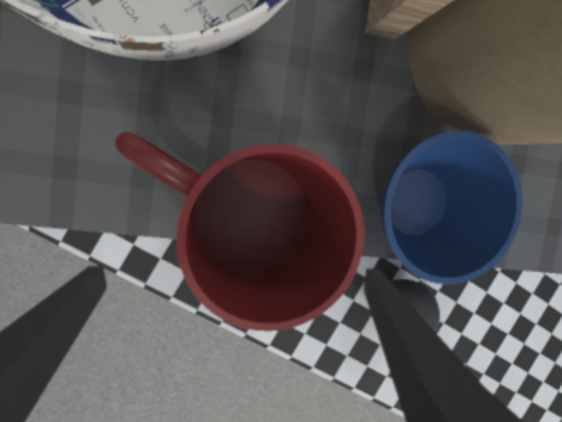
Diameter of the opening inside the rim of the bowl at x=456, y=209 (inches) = 3.0
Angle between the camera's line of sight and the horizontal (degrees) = 77
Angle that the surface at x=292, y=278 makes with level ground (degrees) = 89
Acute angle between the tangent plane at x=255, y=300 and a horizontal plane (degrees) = 89
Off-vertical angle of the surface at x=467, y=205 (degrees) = 26
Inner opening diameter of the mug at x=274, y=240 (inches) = 2.7
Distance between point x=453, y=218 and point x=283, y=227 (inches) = 4.3
